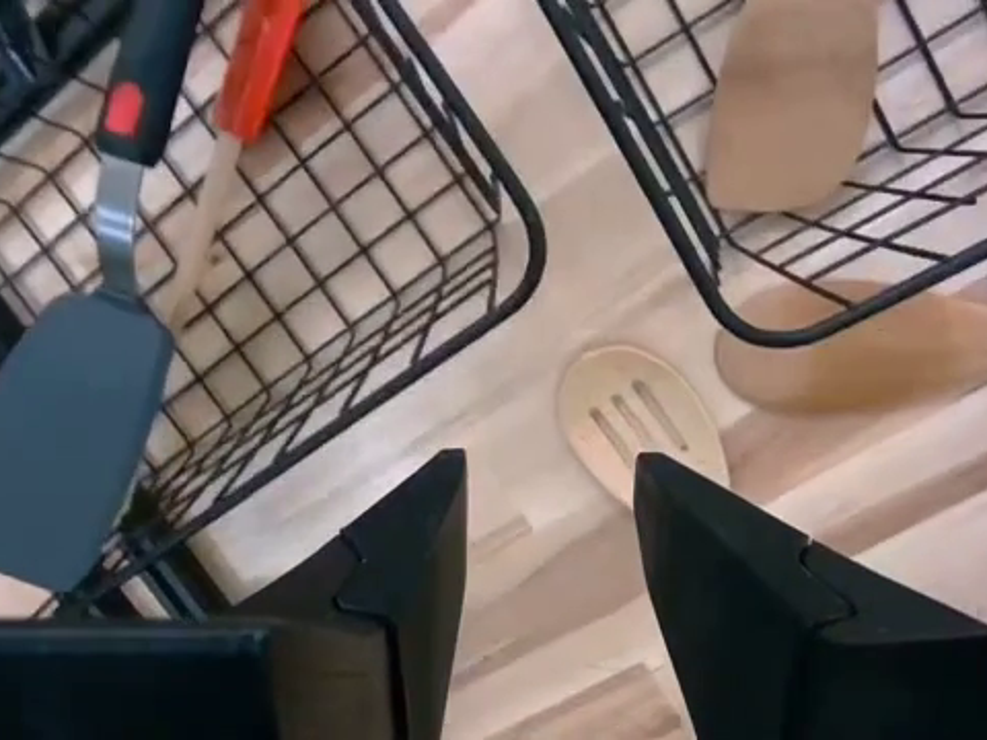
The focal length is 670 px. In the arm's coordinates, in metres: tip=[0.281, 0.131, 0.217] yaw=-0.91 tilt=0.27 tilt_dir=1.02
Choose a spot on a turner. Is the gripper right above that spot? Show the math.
Turner: at (58, 403)
Spot straight below the gripper: (554, 372)
Error right in the image ≈ -0.212 m
Error up in the image ≈ -0.009 m
Image right, in the arm's axes = (cos(yaw), sin(yaw)) = (cos(-0.91), sin(-0.91)) = (0.614, -0.790)
Image up, in the arm's axes = (-sin(yaw), cos(yaw)) = (0.790, 0.614)
Move = error right × image right + error up × image up = -0.212 × (0.614, -0.790) + (-0.009) × (0.790, 0.614) = (-0.137, 0.162) m
Goal = tip + move = (0.281, 0.131) + (-0.137, 0.162) = (0.144, 0.293) m
Distance to move = √((-0.137)² + 0.162²) = 0.212 m
Lined up (within 0.02 m)? 0.212 ≥ 0.02, so no
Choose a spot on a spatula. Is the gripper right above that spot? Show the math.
Spatula: at (262, 64)
Spot straight below the gripper: (554, 372)
Error right in the image ≈ -0.122 m
Error up in the image ≈ 0.134 m
Image right, in the arm's axes = (cos(yaw), sin(yaw)) = (cos(-0.91), sin(-0.91)) = (0.614, -0.790)
Image up, in the arm's axes = (-sin(yaw), cos(yaw)) = (0.790, 0.614)
Move = error right × image right + error up × image up = -0.122 × (0.614, -0.790) + 0.134 × (0.790, 0.614) = (0.031, 0.179) m
Goal = tip + move = (0.281, 0.131) + (0.031, 0.179) = (0.312, 0.310) m
Distance to move = √(0.031² + 0.179²) = 0.182 m
Lined up (within 0.02 m)? 0.182 ≥ 0.02, so no
